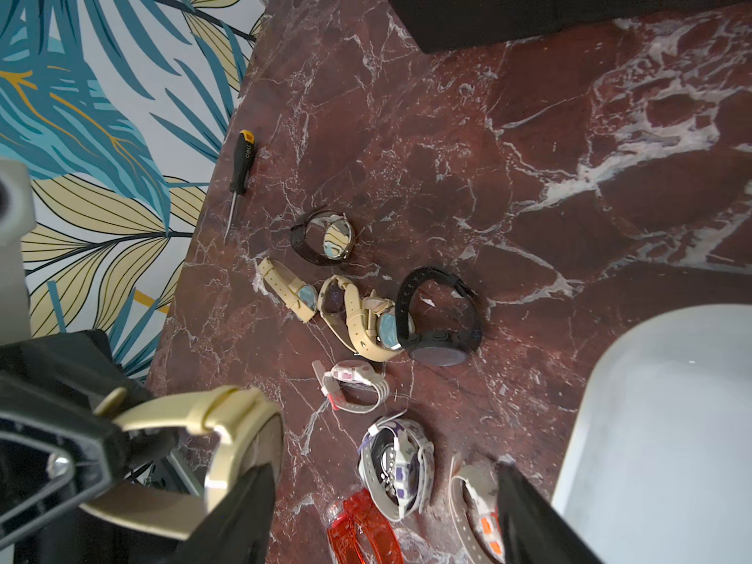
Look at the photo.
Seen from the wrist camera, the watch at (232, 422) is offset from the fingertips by 41 mm left.
